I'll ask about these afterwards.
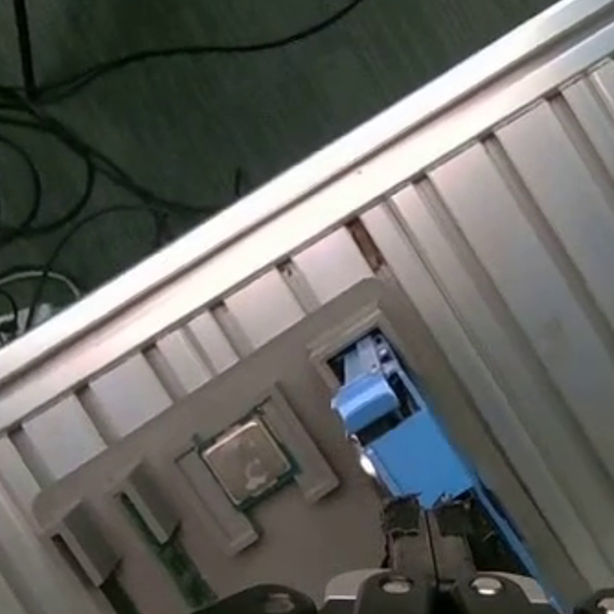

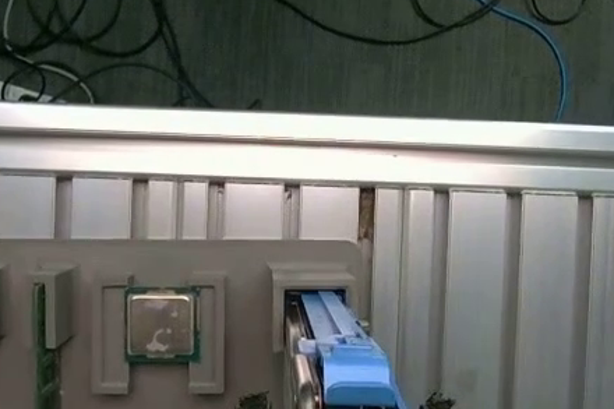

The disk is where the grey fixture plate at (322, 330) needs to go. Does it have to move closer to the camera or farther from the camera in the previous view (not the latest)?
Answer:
closer
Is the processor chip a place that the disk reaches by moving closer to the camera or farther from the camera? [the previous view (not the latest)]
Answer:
farther
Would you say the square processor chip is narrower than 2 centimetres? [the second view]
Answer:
no
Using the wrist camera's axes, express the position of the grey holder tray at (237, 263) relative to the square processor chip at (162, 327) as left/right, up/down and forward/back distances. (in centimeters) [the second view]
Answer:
right 3.6 centimetres, up 3.0 centimetres, forward 1.3 centimetres
